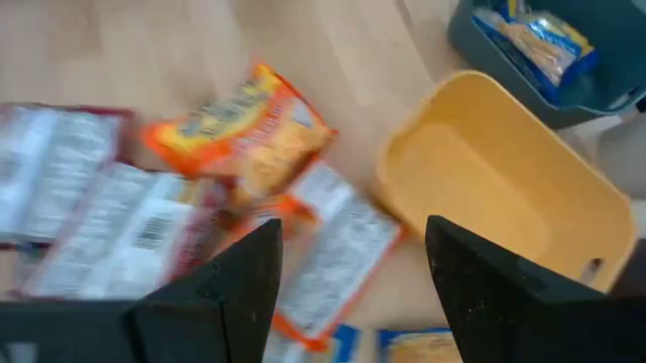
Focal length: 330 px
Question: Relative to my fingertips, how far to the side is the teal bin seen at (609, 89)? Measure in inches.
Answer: 12.1 in to the right

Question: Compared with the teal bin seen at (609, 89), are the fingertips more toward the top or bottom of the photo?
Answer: bottom

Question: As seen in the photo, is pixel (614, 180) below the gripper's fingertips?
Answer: no

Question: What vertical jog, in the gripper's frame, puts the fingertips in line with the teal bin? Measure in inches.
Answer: 1.0 in up

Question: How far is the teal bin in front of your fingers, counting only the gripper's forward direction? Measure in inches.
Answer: 10.9 in

